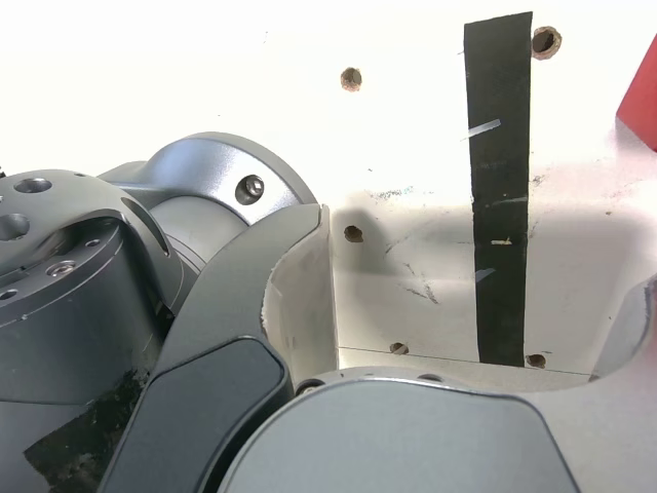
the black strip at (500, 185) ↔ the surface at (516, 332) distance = 2.9 inches.
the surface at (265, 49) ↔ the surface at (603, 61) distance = 4.6 inches.
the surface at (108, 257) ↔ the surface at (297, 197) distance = 3.6 inches.
